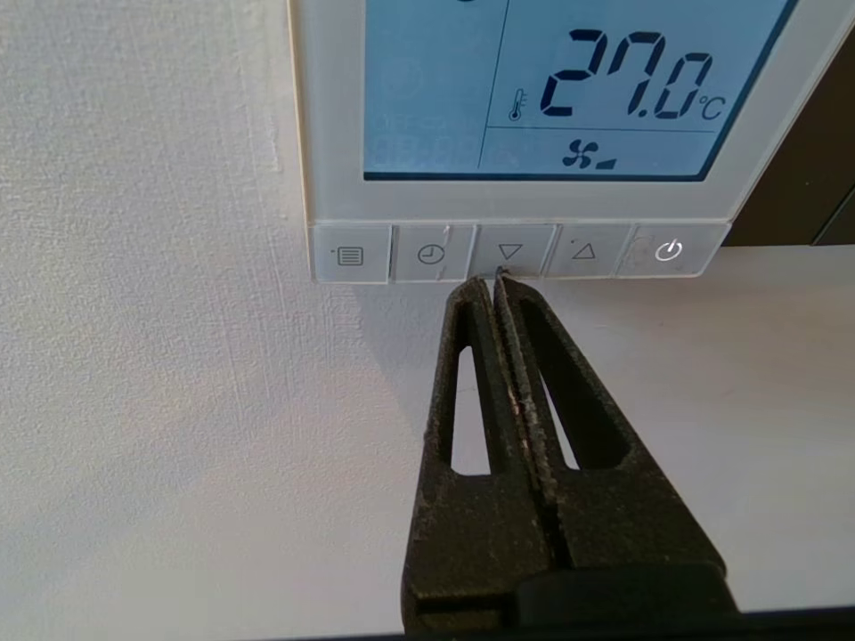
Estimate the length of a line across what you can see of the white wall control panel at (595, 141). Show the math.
Actual size ≈ 8.4 cm
Endpoints: (301, 141), (781, 141)
Size in the image = 781 − 301 = 480 px
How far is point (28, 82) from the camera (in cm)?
9.8
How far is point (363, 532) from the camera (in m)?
0.233
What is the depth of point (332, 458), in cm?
19.4
